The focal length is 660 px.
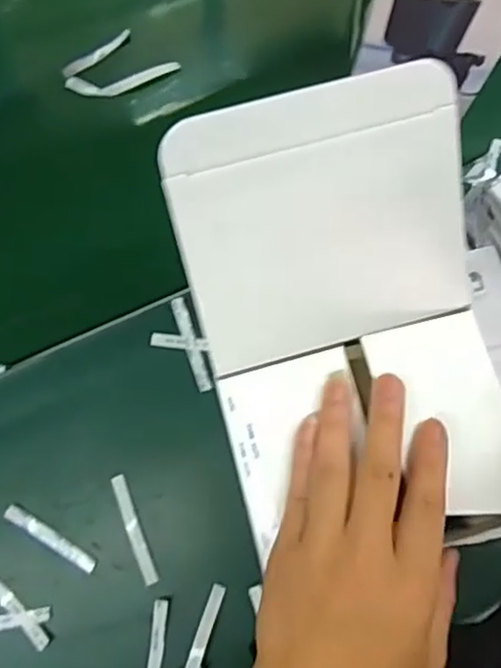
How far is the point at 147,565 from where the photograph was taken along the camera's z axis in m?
0.56

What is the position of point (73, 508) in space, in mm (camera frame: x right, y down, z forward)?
(-153, 148, 584)

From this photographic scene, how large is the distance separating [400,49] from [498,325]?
0.25m

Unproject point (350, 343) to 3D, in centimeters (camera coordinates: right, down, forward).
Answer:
(5.3, 0.4, 35.4)

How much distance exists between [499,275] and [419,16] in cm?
22.9

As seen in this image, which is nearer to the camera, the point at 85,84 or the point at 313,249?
the point at 313,249

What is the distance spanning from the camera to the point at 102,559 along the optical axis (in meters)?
0.57

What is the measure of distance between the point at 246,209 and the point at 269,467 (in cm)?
13.3

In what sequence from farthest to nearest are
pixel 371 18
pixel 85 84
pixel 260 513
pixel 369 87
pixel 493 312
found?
1. pixel 85 84
2. pixel 493 312
3. pixel 371 18
4. pixel 260 513
5. pixel 369 87

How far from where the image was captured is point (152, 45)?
5.352ft

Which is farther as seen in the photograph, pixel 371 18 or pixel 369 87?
pixel 371 18

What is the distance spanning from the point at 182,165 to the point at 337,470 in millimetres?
164

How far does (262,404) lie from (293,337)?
39 millimetres

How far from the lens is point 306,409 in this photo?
35.1cm

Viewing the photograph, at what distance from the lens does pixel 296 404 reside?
13.89 inches

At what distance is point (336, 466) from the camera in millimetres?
328

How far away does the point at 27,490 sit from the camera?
58.4 centimetres

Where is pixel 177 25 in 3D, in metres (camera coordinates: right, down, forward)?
(-0.186, -0.789, 1.621)

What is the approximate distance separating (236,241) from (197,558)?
0.34 metres

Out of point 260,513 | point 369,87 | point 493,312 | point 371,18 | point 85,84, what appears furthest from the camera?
point 85,84

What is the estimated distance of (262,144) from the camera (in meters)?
0.31

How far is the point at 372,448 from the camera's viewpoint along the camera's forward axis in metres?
0.33

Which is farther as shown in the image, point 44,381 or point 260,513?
point 44,381
